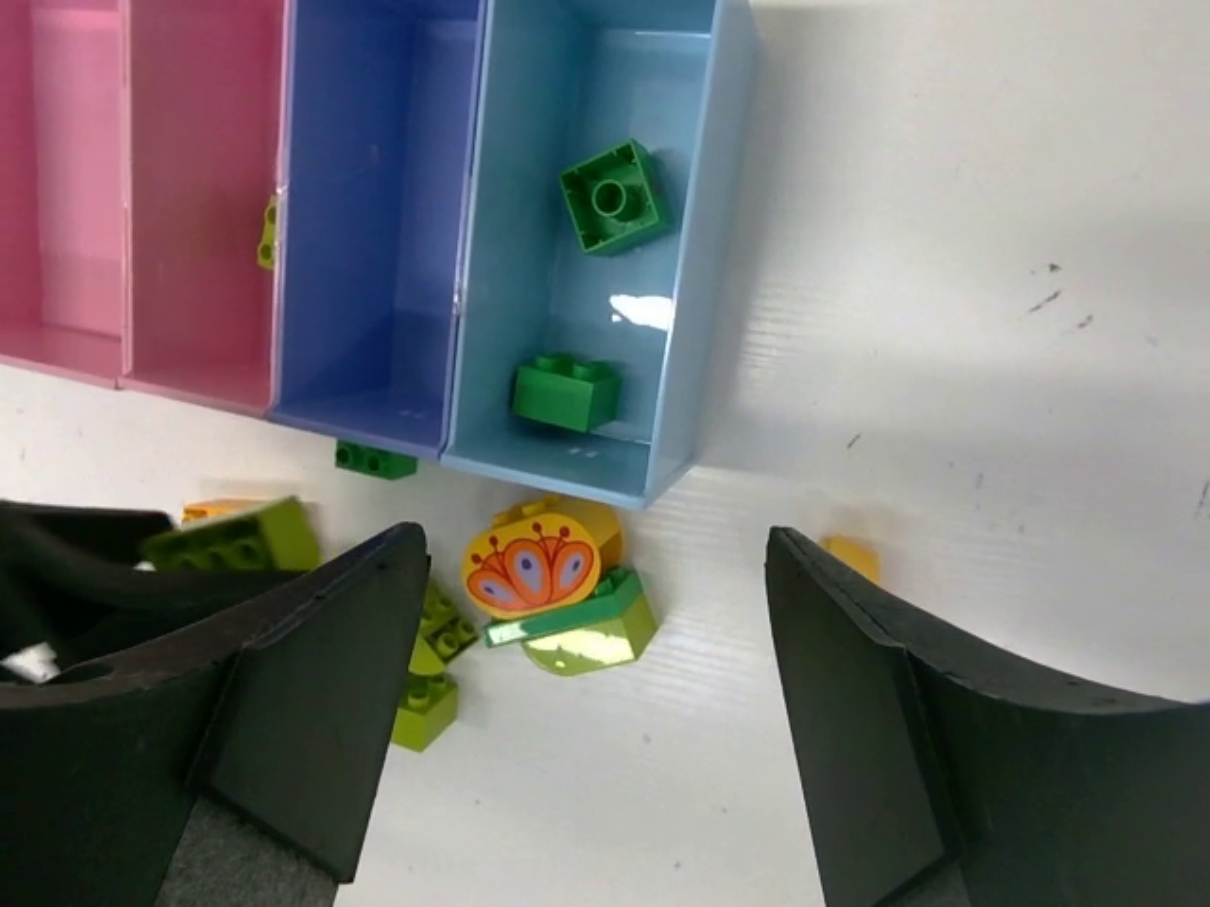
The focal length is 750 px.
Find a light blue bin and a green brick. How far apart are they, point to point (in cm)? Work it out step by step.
Light blue bin: at (587, 76), depth ~ 28.8 cm
Green brick: at (564, 392), depth ~ 28.0 cm
Offset in the image plane ~ 12.4 cm
Depth offset = 28.8 - 28.0 = 0.8 cm
Distance = sqrt(offset in the image plane**2 + depth offset**2) = sqrt(12.4**2 + 0.8**2) = 12.4 cm
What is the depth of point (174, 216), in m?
0.300
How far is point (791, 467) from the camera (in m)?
0.293
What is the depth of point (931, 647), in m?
0.085
